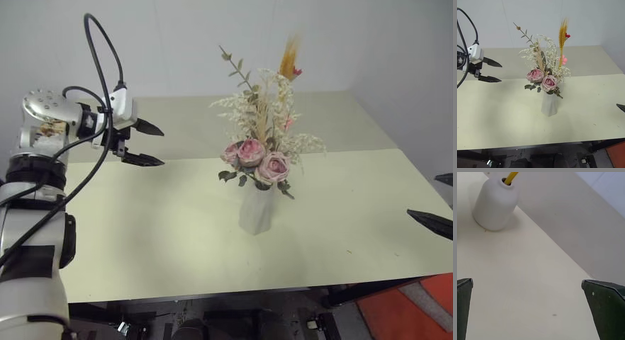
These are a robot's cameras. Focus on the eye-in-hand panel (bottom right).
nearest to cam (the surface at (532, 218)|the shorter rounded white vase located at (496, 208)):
The shorter rounded white vase located at (496, 208)
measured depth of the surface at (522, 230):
48.4 cm
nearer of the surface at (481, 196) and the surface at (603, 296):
The surface at (603, 296)
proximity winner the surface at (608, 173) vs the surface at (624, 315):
The surface at (624, 315)
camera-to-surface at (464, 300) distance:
8.3 cm
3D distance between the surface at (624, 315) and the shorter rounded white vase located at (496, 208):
32.5 cm
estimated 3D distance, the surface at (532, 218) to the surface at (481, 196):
19.5 cm
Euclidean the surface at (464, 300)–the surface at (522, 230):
40.9 cm
